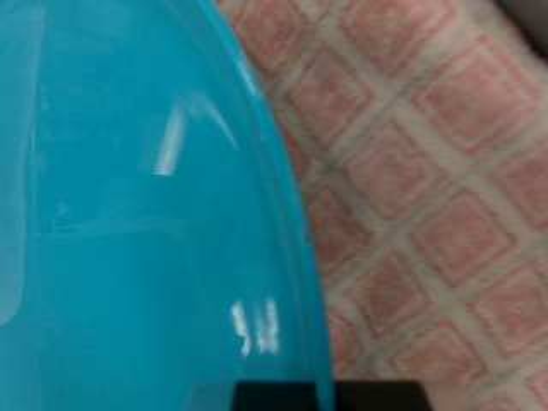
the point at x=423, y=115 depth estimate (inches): 4.3
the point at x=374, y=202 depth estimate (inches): 4.8
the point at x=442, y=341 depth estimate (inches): 4.8
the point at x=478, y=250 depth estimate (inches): 4.6
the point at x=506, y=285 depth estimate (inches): 4.6
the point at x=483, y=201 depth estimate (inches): 4.4
